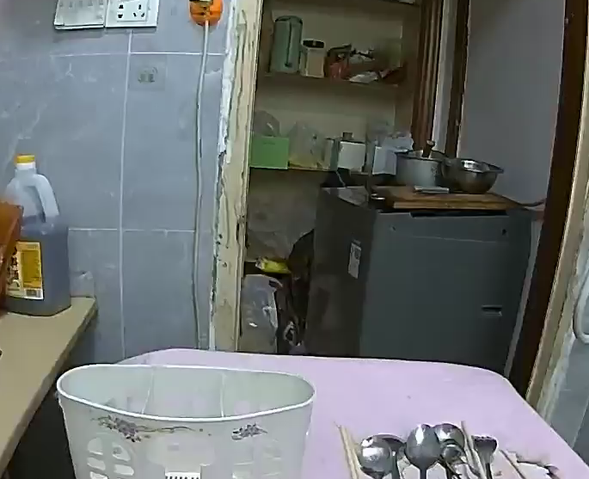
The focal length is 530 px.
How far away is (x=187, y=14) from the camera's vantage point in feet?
2.621

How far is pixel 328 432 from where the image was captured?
53.5 centimetres

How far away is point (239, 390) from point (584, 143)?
928 mm

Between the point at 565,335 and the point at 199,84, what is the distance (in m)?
0.882

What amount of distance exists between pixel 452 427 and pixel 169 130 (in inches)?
24.27

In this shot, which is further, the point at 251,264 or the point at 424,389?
the point at 251,264

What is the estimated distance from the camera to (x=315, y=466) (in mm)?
476

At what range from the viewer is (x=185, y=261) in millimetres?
887

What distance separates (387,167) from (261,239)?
59.2cm

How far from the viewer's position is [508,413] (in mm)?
590

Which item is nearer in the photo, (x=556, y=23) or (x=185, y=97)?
(x=185, y=97)

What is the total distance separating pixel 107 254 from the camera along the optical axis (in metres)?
0.861

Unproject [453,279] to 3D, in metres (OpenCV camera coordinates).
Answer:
(0.423, 0.097, 1.368)

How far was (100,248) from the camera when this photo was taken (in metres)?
0.857

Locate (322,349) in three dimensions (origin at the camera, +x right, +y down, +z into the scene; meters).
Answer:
(0.092, 0.354, 1.684)

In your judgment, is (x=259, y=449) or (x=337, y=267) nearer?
(x=259, y=449)

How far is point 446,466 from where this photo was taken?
485 millimetres

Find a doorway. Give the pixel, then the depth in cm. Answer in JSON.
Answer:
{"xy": [415, 85], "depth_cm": 213.3}

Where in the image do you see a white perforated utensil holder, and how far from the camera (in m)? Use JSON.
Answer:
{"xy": [185, 452], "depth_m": 0.331}
